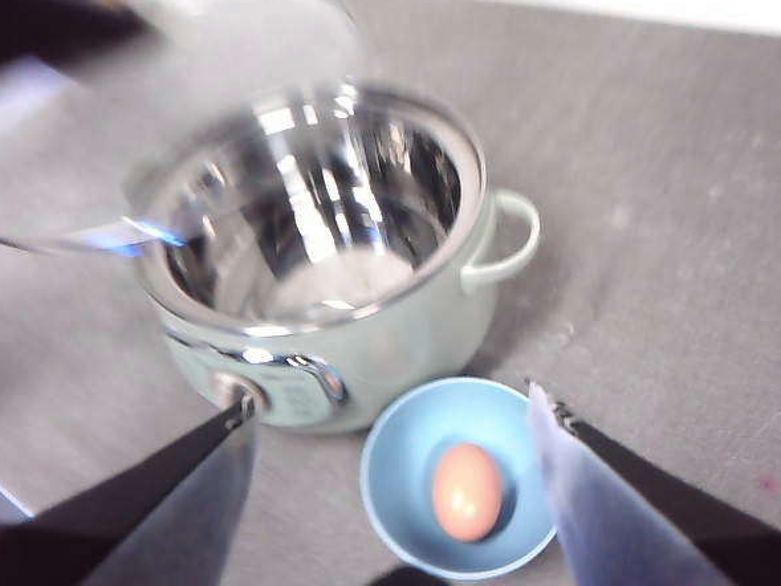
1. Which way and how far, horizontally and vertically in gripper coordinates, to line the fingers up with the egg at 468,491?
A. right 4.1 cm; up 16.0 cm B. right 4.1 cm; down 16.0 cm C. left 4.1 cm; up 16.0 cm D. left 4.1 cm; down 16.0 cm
B.
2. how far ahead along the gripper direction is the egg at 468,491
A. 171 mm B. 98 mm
A.
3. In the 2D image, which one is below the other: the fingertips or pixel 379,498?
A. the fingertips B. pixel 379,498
B.
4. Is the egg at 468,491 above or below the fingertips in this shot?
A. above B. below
B.
